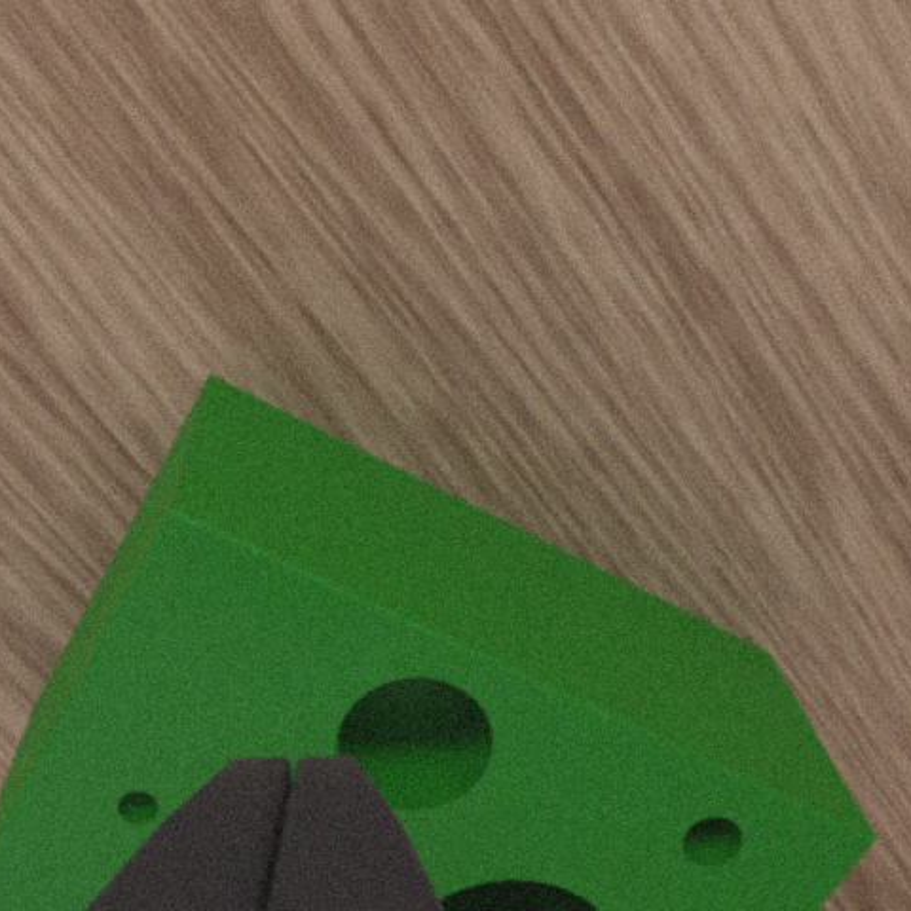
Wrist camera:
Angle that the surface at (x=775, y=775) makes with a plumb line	0 deg
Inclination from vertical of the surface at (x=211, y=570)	90 deg
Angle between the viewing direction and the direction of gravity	23 deg
